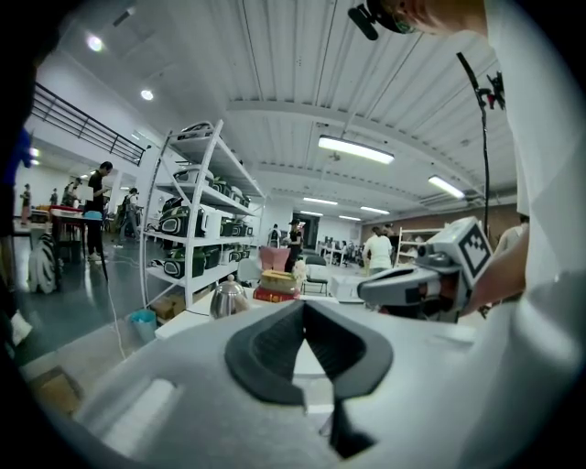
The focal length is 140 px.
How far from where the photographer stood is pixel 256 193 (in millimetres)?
2423

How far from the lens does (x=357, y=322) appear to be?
0.213ft

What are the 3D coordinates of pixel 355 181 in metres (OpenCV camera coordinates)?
(1.454, -1.333, 3.378)

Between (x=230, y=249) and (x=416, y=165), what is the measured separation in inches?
144.65

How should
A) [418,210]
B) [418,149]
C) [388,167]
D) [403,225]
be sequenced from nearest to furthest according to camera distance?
[418,149]
[388,167]
[418,210]
[403,225]

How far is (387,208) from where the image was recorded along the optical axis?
446.8cm

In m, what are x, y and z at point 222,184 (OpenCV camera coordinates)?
(-0.849, -0.525, 1.355)

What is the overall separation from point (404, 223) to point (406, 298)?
5.578m

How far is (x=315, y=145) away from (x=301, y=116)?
90.3cm

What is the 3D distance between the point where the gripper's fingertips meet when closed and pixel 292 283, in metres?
0.716

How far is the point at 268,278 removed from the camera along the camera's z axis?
0.791 m

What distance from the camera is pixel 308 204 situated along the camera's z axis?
4.826 m

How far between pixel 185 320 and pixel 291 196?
4300 mm

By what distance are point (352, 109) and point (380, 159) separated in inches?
34.42

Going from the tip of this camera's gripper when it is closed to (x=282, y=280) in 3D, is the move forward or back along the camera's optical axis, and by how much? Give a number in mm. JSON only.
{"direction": "forward", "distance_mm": 676}

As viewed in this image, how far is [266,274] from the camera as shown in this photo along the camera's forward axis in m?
0.811

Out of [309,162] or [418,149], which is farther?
[309,162]

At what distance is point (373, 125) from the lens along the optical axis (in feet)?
4.828

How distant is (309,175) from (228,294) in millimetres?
3386

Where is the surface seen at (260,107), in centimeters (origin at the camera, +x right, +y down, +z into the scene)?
(-52.1, -163.0, 140.1)

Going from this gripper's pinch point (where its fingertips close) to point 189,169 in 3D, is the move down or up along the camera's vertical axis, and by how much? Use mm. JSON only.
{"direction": "up", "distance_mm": 615}

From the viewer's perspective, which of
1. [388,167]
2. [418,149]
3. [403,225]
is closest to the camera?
[418,149]

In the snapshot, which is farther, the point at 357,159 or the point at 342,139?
the point at 357,159

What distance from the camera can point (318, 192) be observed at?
4382mm

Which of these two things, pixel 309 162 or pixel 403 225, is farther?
pixel 403 225

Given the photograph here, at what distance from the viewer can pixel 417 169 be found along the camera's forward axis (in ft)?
7.367

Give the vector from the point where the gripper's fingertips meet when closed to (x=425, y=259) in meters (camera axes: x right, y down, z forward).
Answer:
(0.181, -0.012, 0.055)
